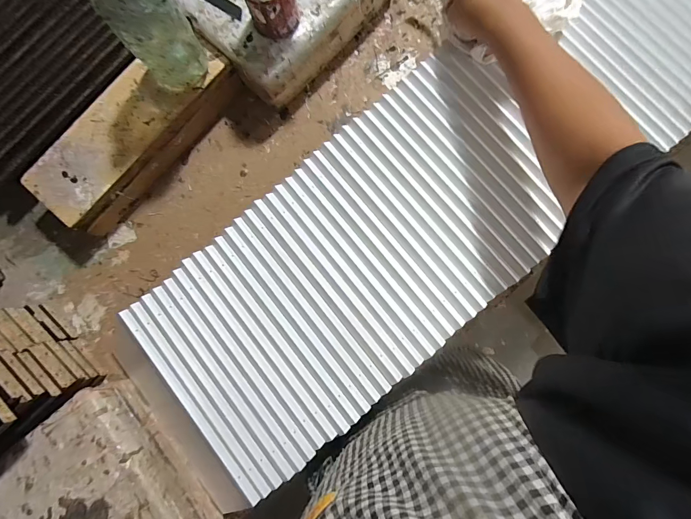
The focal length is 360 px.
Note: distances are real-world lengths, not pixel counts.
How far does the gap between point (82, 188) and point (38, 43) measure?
0.711ft

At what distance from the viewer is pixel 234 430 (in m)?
0.44

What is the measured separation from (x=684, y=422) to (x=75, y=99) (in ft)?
2.29

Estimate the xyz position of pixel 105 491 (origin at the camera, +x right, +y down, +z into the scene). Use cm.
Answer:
(-27.9, 26.8, 42.0)

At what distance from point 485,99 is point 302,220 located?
28.4 cm

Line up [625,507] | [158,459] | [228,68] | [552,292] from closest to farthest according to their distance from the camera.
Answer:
[625,507], [552,292], [158,459], [228,68]

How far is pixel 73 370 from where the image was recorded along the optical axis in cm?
47.4

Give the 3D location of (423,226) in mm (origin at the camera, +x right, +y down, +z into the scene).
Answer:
(99, -42, 461)

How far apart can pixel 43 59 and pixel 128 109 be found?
140mm

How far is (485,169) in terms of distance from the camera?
0.46m

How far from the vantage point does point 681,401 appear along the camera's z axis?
164mm

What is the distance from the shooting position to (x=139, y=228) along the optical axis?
55.1 centimetres

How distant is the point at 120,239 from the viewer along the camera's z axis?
551mm

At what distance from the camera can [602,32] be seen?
0.47m

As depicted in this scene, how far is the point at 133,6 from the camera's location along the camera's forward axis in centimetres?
36.6

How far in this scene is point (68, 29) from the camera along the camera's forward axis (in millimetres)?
512

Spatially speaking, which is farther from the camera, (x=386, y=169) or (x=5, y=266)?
(x=5, y=266)

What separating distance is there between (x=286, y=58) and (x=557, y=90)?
33.9cm

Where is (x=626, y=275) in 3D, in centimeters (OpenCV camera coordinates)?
(17.8, 1.0, 23.0)

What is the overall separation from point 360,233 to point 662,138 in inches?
15.37

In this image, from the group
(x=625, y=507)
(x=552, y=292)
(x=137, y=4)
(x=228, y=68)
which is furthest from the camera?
(x=228, y=68)

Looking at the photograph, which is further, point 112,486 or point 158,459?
point 158,459
